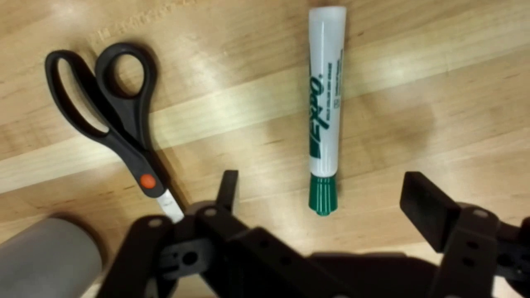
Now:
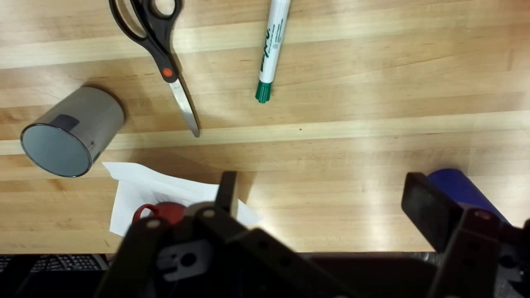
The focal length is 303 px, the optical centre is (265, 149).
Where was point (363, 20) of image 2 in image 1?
[503, 18]
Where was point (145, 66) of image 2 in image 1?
[121, 177]
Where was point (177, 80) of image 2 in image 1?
[167, 192]
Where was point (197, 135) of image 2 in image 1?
hidden
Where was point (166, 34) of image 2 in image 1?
[139, 121]
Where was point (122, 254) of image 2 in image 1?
on the gripper
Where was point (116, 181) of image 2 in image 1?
out of view
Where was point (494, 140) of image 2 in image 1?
out of view
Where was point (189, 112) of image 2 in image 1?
hidden
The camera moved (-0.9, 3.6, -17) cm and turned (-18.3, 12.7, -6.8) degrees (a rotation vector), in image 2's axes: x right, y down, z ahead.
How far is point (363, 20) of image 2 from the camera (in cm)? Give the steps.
In image 1: (503, 18)
Lens distortion: small
Without the rotation = (503, 18) rotated by (18.3, -12.7, 6.8) degrees = (459, -57)
Shift in x = 459 - 363 = 96 px
Pixels from centre = 459 - 265 = 194 px
Depth = (focal length * move right - pixels from centre * move ahead) / shift = (303 * (-0.9) - 194 * (-17)) / 96 = (-272.7 - (-3298)) / 96 = 3025.3 / 96 = 31.5 cm
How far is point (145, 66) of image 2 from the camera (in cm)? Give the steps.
In image 1: (121, 177)
Lens distortion: small
Without the rotation = (121, 177) rotated by (18.3, -12.7, 6.8) degrees = (23, 50)
Shift in x = 23 - 145 = -122 px
Pixels from centre = 23 - 265 = -242 px
Depth = (focal length * move right - pixels from centre * move ahead) / shift = (303 * (-0.9) - (-242) * (-17)) / (-122) = (-272.7 - 4114) / (-122) = -4386.7 / (-122) = 36.0 cm
